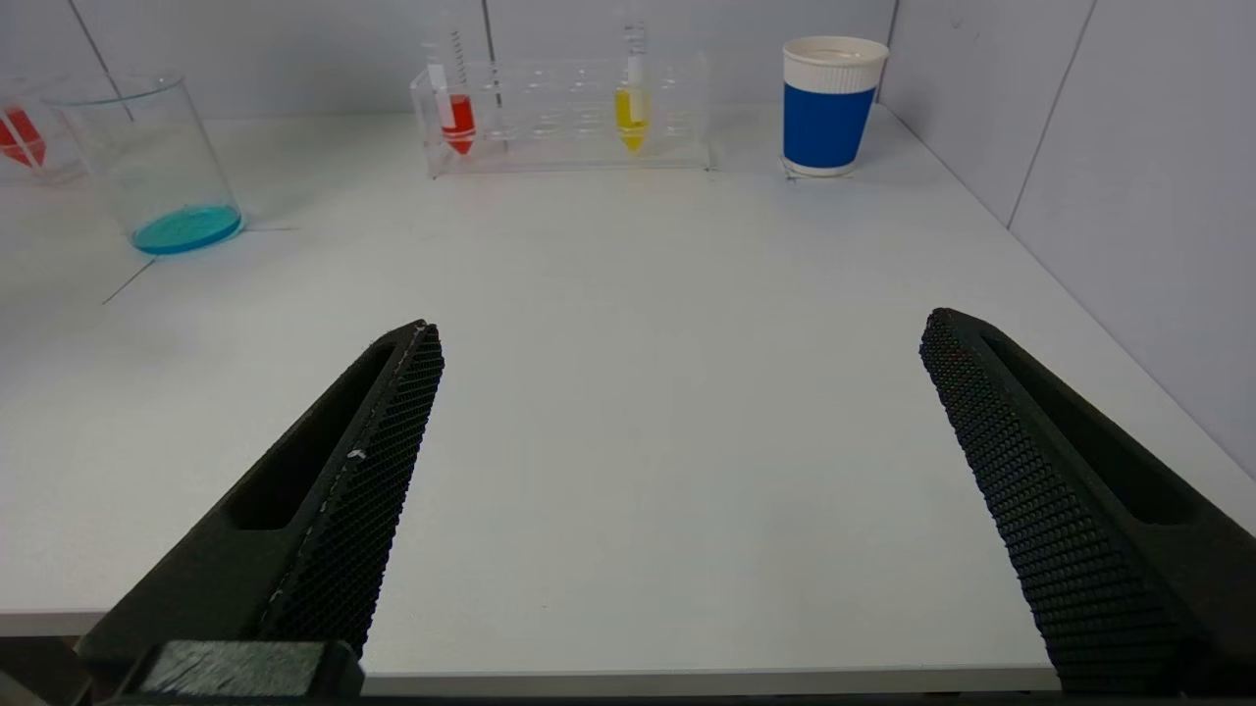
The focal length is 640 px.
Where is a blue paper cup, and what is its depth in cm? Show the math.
Location: (835, 65)
Endpoints: (784, 105), (870, 106)
Size in the image = sqrt((870 - 784)^2 + (106 - 105)^2) = 86 px
Actual size: about 6.3 cm
Depth = focal length * actual size / size in the image = 640 * 6.3 / 86 = 46.9 cm
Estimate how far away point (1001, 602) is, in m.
0.223
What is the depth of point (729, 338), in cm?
34.9
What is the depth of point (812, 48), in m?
0.505
